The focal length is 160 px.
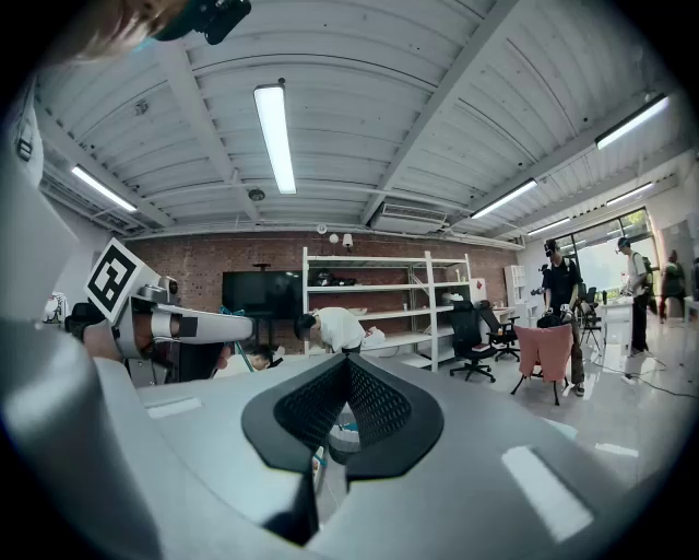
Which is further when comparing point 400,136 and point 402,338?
point 402,338

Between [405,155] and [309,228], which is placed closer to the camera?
[405,155]

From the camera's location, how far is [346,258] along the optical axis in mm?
2300

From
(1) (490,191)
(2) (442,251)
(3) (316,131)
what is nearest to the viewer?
(3) (316,131)

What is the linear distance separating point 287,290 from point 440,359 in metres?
2.690

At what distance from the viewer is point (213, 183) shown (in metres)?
1.746

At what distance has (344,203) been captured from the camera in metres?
2.695

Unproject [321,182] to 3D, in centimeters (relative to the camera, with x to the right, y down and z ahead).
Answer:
(-38.8, -130.8, 209.8)

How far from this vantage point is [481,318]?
2584 millimetres

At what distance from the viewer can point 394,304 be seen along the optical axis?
295.8 cm

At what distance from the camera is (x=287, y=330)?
254.1 centimetres

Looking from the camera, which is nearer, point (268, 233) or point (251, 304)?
point (251, 304)

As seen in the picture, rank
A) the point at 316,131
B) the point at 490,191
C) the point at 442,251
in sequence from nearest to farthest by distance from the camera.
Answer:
the point at 316,131 → the point at 490,191 → the point at 442,251

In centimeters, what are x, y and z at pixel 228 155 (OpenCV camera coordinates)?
(-138.4, -138.0, 138.8)

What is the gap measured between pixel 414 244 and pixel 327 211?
189.8cm

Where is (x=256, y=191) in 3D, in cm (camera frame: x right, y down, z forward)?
(-106.0, -95.7, 161.1)

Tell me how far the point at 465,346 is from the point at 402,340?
3.086 ft

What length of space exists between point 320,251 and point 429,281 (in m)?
1.921

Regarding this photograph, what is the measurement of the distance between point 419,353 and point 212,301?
3.830 metres

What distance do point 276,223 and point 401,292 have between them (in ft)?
8.614

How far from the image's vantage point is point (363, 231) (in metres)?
2.971

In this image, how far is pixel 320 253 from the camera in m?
2.874

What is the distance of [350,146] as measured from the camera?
1.514m
